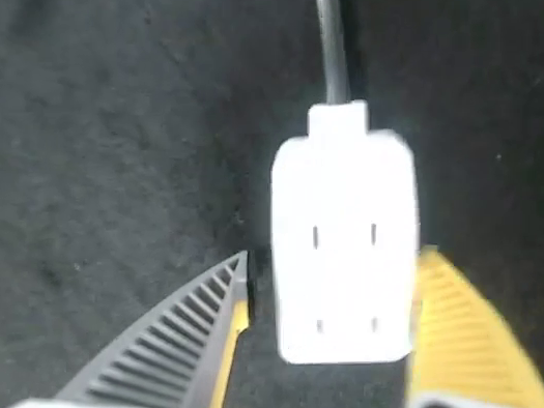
How far away from the viewer does the surface at (437, 97) sit in millimeters? Reply in plain English.
Answer: In camera coordinates, the surface at (437, 97) has a depth of 107 mm.
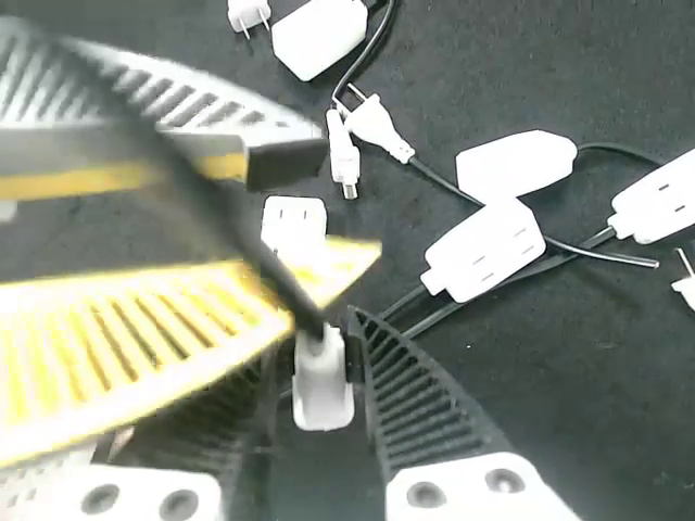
How far away from the viewer does the surface at (692, 127) sit in millimeters? Reply in plain English.
Answer: In camera coordinates, the surface at (692, 127) has a depth of 259 mm.
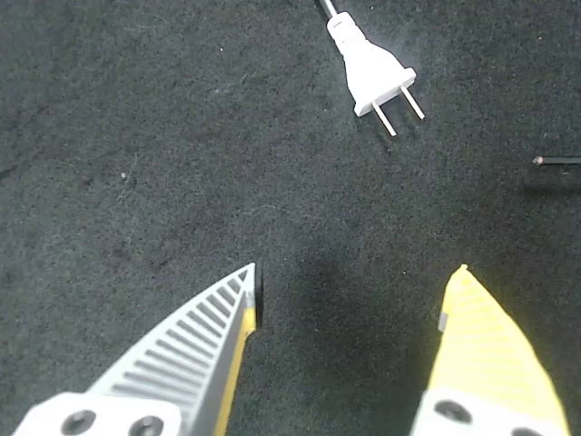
How far away from the viewer does the surface at (75, 99) sit in millimeters? Reply in plain English.
Answer: In camera coordinates, the surface at (75, 99) has a depth of 162 mm.
